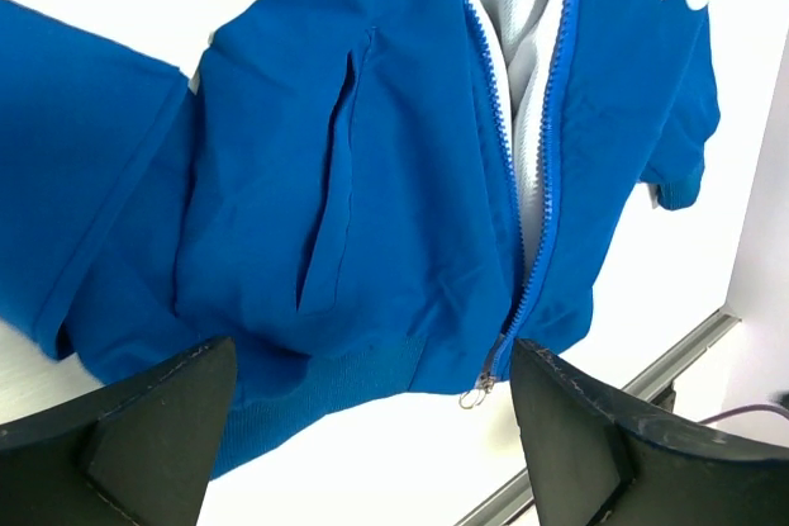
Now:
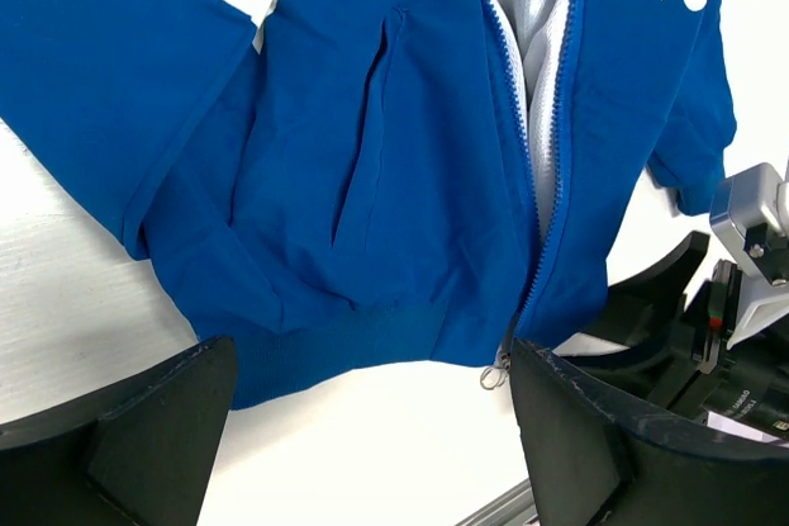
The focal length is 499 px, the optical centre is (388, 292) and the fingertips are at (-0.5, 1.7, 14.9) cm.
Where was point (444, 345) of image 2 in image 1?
[422, 377]
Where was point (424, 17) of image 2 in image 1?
[398, 35]
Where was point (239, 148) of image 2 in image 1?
[179, 216]
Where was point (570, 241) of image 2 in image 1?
[557, 268]
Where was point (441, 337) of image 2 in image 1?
[419, 370]
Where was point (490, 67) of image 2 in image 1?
[473, 82]
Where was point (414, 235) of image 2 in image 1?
[389, 277]
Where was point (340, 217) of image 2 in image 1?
[305, 277]
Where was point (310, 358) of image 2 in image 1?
[278, 418]
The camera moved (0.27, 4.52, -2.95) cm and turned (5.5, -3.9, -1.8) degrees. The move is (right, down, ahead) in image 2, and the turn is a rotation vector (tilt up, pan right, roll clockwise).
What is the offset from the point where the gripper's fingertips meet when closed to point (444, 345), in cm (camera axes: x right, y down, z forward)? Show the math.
Same point in image 1: (422, 377)
Lens distortion: small
Without the rotation = (422, 377) rotated by (-5.5, 3.9, 1.8) degrees = (454, 430)
Parallax in y = 430 - 345 = 85 px
Pixels from centre = 430 - 292 = 138 px
Depth = (focal length * move down - pixels from centre * move ahead) / parallax = (499 * 4.52 - 138 * (-2.95)) / 85 = (2255.48 - (-407.1)) / 85 = 2662.58 / 85 = 31.3 cm
Right of the camera = (x - centre x) * depth / focal length = (444 - 388) * 31.3 / 499 = 3.5 cm
Down from the camera = (y - centre y) * depth / focal length = (345 - 292) * 31.3 / 499 = 3.3 cm
Offset = (right, down, depth) - fingertips = (3.5, 3.3, 31.3) - (-0.5, 1.7, 14.9) = (4.0, 1.6, 16.4) cm
Would closing now pinch that exact spot? no
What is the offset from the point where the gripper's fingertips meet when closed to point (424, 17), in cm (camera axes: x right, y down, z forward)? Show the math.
Same point in image 1: (398, 35)
Lens distortion: small
Without the rotation = (398, 35) rotated by (-5.5, 3.9, 1.8) degrees = (438, 93)
Parallax in y = 93 - 17 = 76 px
Pixels from centre = 93 - 292 = -199 px
Depth = (focal length * move down - pixels from centre * move ahead) / parallax = (499 * 4.52 - (-199) * (-2.95)) / 76 = (2255.48 - 587.05) / 76 = 1668.43 / 76 = 22.0 cm
Right of the camera: about 1.6 cm
Down from the camera: about -12.3 cm
Offset = (right, down, depth) - fingertips = (1.6, -12.3, 22.0) - (-0.5, 1.7, 14.9) = (2.1, -14.0, 7.1) cm
Would closing now pinch that exact spot? no
